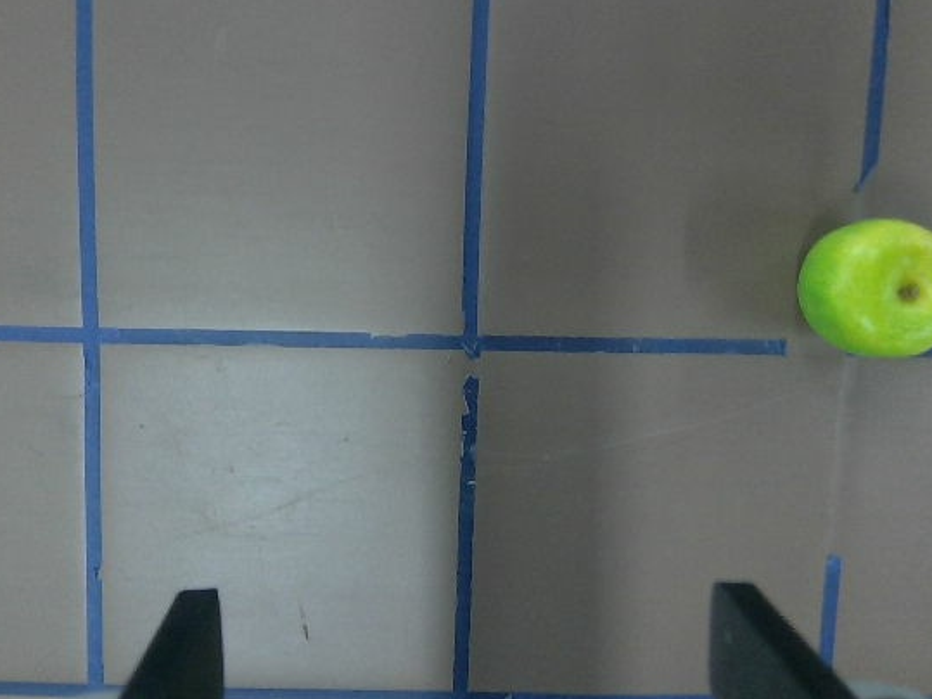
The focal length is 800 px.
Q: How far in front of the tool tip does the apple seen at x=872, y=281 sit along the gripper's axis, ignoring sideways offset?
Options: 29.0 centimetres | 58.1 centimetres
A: 29.0 centimetres
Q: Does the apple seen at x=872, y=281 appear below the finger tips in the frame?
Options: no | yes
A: no
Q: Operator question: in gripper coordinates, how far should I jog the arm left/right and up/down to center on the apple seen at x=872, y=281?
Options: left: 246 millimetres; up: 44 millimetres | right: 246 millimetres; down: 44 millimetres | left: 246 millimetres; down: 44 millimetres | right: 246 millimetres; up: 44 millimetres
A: right: 246 millimetres; up: 44 millimetres
